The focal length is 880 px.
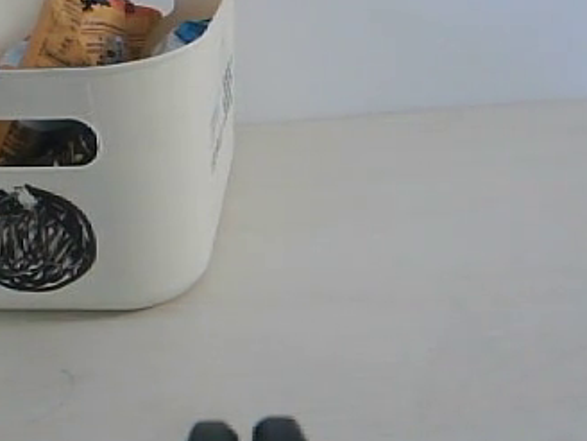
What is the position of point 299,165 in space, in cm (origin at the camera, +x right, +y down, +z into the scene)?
(0.4, -3.9, 63.5)

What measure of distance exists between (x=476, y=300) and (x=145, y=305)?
0.180 m

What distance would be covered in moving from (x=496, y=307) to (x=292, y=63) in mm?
284

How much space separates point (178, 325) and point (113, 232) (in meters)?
0.064

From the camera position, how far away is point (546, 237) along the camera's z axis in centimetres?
54.1

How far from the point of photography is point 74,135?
43.3 centimetres

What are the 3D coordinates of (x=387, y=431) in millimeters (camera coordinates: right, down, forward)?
(42, 95, 397)

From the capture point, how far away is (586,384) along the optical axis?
42.3 centimetres

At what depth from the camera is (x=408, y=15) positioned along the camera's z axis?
2.196 feet

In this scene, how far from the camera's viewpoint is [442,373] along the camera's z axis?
431 millimetres

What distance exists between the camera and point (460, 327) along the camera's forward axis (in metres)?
0.464

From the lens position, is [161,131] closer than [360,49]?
Yes

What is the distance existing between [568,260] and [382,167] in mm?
159

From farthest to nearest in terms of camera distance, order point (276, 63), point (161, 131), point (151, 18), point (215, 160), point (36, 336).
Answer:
point (276, 63) > point (151, 18) > point (215, 160) > point (36, 336) > point (161, 131)

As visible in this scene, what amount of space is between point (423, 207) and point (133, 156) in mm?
226

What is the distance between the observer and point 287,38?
2.194 feet

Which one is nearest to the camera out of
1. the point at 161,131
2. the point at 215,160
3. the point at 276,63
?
the point at 161,131

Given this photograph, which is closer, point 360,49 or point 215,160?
point 215,160

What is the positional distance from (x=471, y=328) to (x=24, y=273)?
0.770 feet

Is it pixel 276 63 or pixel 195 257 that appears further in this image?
pixel 276 63

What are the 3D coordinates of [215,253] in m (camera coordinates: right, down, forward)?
(-0.047, 0.020, 0.532)

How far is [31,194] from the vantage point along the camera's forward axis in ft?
1.404

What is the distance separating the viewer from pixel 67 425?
401mm
